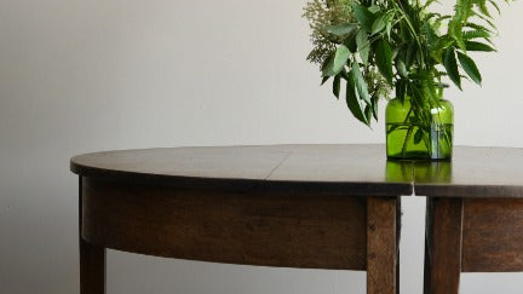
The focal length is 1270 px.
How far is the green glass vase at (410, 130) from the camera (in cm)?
229.1
